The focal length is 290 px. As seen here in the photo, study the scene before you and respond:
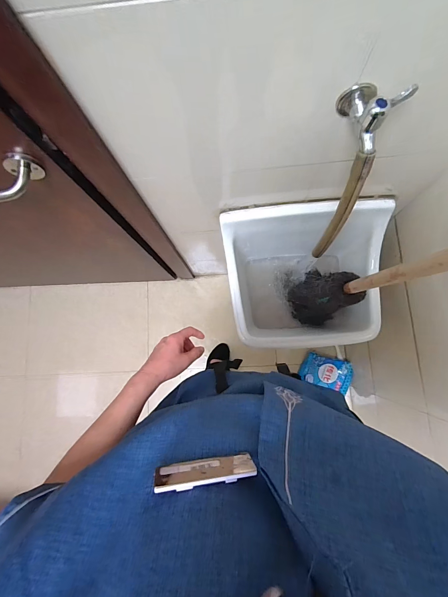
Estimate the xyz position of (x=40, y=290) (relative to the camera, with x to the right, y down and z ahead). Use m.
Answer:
(-0.856, -0.038, 1.361)

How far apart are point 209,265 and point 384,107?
3.433 feet

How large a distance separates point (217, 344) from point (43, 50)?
3.671ft

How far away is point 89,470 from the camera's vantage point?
212 mm

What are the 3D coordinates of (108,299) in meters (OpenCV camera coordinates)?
(-0.574, 0.007, 1.451)

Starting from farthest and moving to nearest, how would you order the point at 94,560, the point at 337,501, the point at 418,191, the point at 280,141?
the point at 280,141 > the point at 418,191 > the point at 337,501 > the point at 94,560

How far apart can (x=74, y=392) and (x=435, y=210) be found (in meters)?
1.579

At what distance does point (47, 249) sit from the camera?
1.180 m

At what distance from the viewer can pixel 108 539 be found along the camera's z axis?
0.177 metres

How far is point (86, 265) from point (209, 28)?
3.212 feet

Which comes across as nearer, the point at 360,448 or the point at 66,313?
the point at 360,448

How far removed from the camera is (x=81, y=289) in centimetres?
141.7

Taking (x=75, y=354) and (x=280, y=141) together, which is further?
(x=75, y=354)

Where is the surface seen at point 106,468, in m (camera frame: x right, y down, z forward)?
(-0.086, 0.125, 0.213)

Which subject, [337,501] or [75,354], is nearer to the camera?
[337,501]

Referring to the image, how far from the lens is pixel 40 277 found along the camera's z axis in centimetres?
133.1

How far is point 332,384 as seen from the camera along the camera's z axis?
1.240m

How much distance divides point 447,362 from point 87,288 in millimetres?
1429

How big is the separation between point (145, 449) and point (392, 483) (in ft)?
0.588

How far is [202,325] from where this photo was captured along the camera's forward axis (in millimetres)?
1355

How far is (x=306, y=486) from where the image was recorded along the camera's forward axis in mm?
199

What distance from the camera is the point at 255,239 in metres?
0.920

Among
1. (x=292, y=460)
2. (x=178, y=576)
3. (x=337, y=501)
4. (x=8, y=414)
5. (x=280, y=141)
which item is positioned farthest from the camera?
(x=8, y=414)
